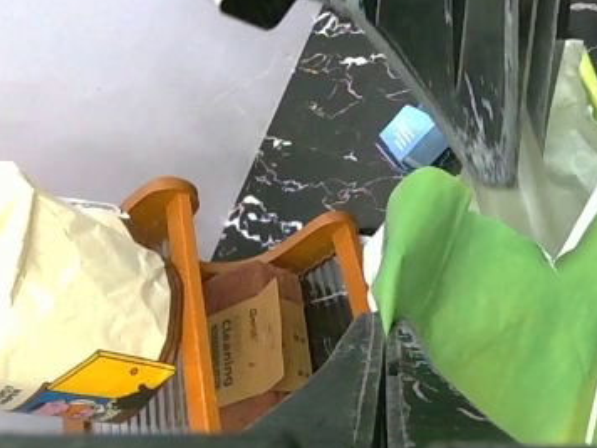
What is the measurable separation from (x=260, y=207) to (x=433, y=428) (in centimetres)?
58.0

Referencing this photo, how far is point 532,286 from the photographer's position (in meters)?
0.174

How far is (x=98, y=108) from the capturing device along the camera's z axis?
577 millimetres

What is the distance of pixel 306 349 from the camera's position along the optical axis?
52.0 centimetres

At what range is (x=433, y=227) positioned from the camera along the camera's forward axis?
0.155m

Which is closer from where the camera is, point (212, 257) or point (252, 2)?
point (252, 2)

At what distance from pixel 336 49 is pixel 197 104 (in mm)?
147

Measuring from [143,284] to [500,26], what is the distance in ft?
0.882

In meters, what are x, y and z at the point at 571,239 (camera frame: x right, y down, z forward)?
(0.082, 0.004, 0.188)

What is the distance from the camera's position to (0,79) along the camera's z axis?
1.721 ft

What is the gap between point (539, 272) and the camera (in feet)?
0.579

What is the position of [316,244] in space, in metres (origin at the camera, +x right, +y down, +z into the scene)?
(0.016, 0.017, 0.549)

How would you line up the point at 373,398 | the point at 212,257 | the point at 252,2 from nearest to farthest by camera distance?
the point at 373,398 < the point at 252,2 < the point at 212,257

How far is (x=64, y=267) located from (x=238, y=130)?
33.6cm

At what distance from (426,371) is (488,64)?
0.136 metres

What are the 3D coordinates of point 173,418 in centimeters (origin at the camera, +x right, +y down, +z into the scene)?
(-7.5, 11.9, 40.9)

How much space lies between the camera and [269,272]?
51.6 cm

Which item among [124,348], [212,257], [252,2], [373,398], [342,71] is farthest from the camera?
[212,257]

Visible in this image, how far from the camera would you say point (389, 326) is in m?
0.134

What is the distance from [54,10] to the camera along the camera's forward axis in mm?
537

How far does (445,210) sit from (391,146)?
14.35 inches

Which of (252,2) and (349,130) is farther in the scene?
(349,130)

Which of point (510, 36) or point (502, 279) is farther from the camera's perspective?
point (510, 36)
